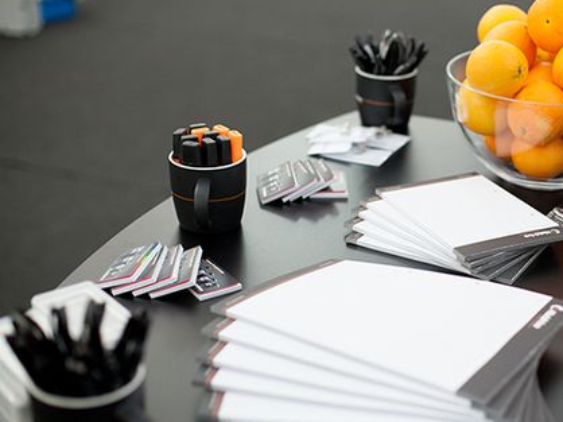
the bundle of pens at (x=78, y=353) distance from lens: 1.17 meters
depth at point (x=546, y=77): 1.62 meters
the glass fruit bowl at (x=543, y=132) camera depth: 1.61 meters
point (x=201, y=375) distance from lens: 1.30 meters
